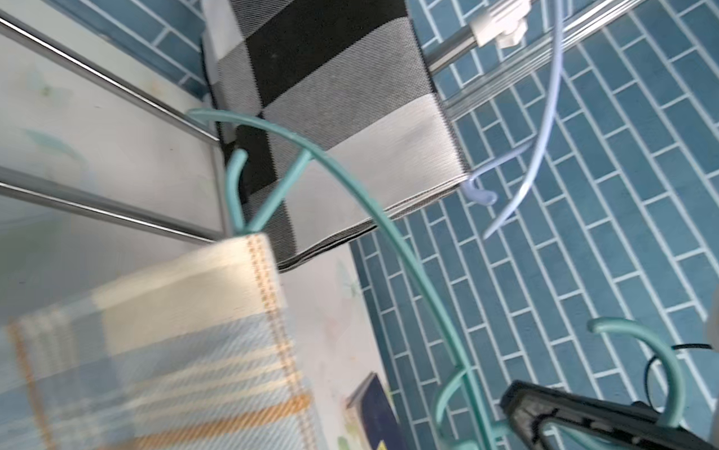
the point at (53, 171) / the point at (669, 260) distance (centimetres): 80.4
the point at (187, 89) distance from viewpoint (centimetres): 59.3
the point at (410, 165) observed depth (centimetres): 33.7
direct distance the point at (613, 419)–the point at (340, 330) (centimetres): 51.5
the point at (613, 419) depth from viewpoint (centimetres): 17.3
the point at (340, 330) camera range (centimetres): 65.7
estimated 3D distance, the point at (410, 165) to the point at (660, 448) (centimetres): 23.7
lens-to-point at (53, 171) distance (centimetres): 34.1
